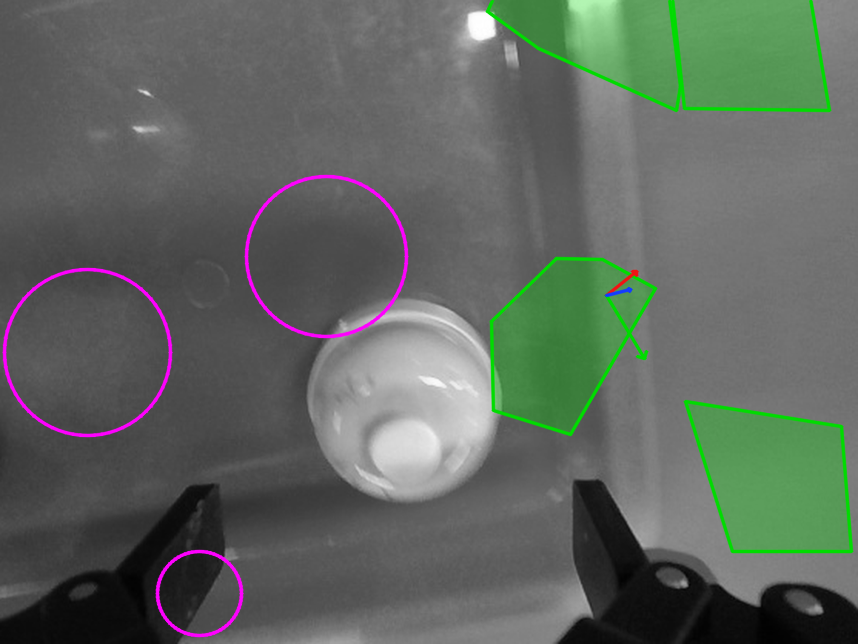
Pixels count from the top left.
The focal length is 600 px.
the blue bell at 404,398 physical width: 6.2cm.
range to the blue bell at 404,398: 17.9cm.
